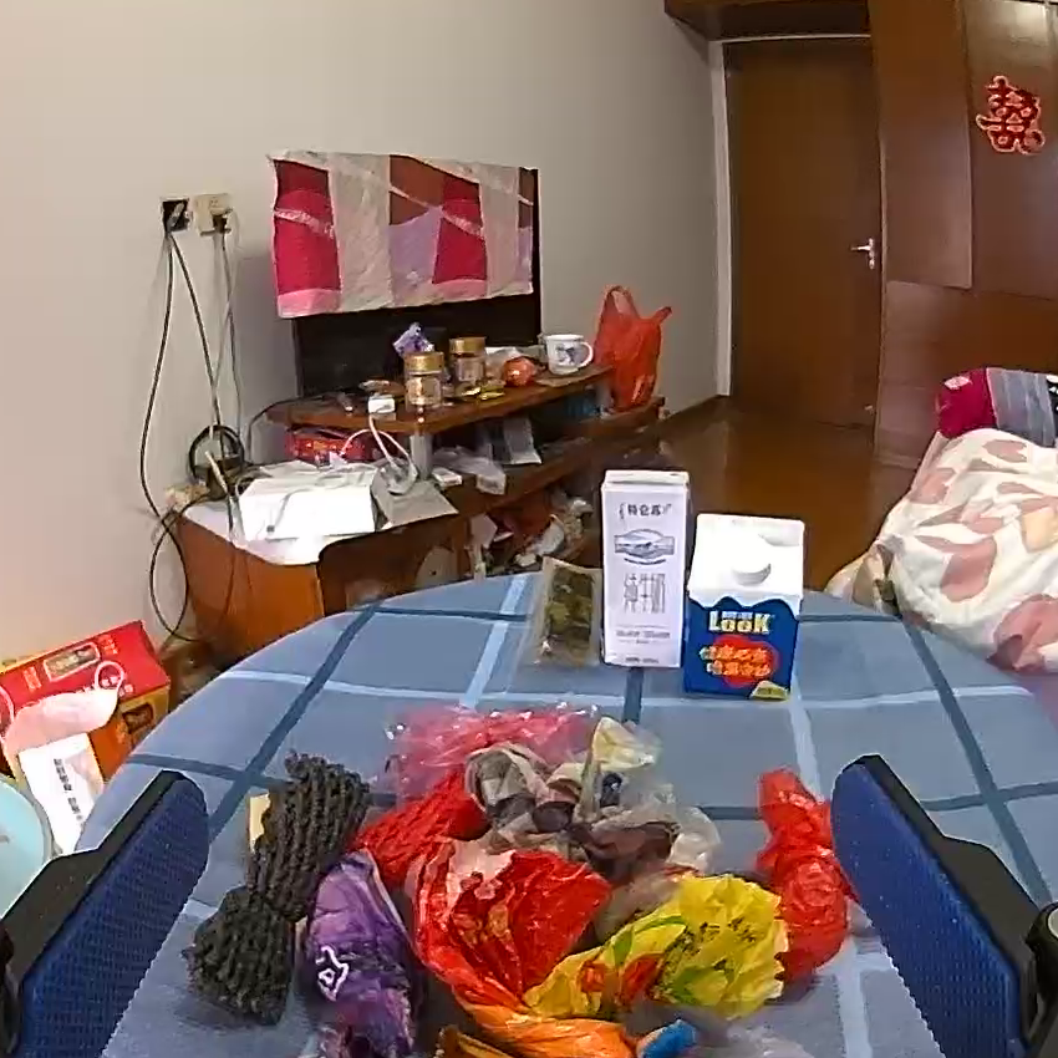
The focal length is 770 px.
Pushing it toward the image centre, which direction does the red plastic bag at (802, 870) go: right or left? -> Left.
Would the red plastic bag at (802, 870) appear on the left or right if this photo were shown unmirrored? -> Right.
